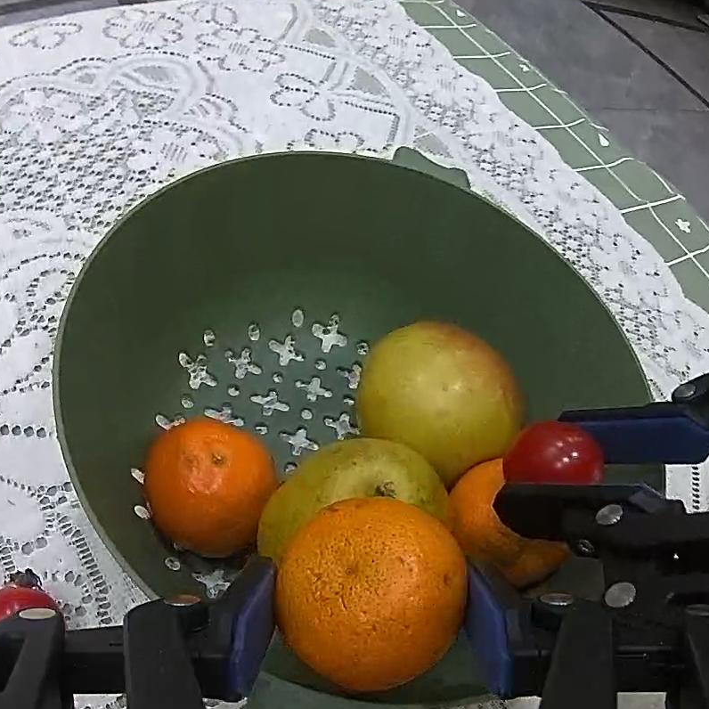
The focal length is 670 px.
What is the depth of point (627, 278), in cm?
40.1
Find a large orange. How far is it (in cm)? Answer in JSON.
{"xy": [370, 593], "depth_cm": 13.1}
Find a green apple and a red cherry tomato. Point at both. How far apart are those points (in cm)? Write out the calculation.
Green apple: pixel (350, 475), depth ≈ 19.1 cm
Red cherry tomato: pixel (553, 451), depth ≈ 19.3 cm
Gap in the image plane ≈ 6.0 cm
Depth gap = 19.3 - 19.1 = 0.2 cm
Distance = √(gap in the image plane² + depth gap²) = √(6.0² + 0.2²) = 6.0 cm
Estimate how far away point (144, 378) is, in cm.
23.5
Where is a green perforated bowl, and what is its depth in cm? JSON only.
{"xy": [336, 238], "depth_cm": 27.0}
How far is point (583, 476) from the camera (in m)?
0.190
